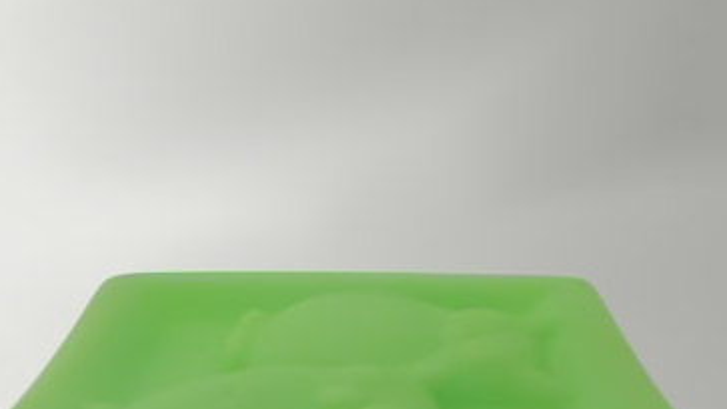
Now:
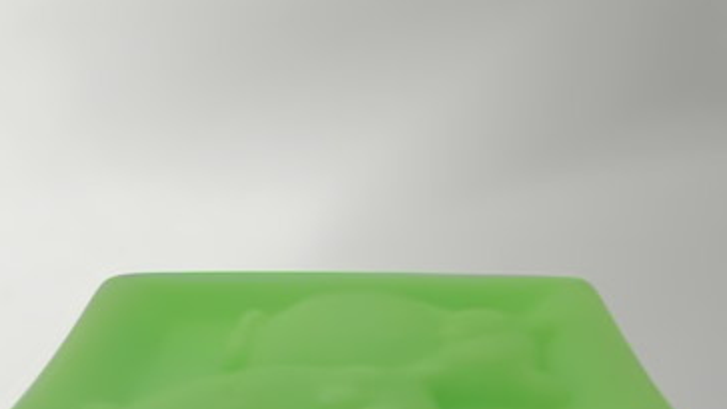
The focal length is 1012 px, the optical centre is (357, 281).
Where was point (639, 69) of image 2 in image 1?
[487, 237]
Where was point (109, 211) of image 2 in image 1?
out of view
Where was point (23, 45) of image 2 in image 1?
out of view
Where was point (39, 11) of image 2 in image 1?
out of view
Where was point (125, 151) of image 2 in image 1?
out of view
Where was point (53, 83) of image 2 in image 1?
out of view
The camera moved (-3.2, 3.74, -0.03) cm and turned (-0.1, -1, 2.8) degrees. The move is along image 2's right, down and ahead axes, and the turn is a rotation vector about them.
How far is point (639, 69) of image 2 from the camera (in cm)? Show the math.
Same point in image 1: (487, 237)
Lens distortion: small
Corrected for the turn = (487, 237) rotated by (0.1, 1, -2.8) degrees = (503, 228)
Parallax in y = 228 − 69 = 159 px
Pixels from centre = 228 − 281 = -53 px
Depth = (focal length × move down − pixels from centre × move ahead) / parallax = (1012 × 3.74 − (-53) × (-0.03)) / 159 = (3784.88 − 1.59) / 159 = 3783.29 / 159 = 23.8 cm
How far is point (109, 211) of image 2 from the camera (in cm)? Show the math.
Same point in image 1: out of view, so can't triangulate
Depth ≈ 24.8 cm
